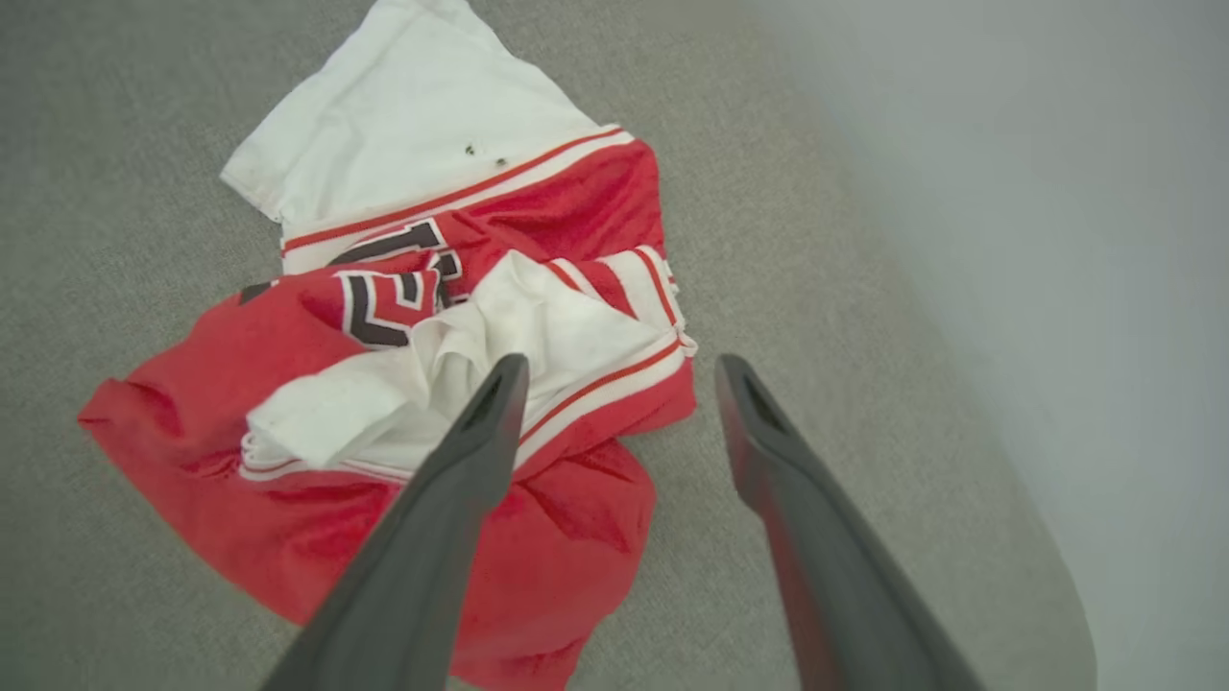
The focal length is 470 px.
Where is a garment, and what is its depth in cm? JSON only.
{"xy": [488, 272], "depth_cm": 16.9}
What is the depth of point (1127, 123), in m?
0.286
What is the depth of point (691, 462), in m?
0.231
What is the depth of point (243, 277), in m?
0.187
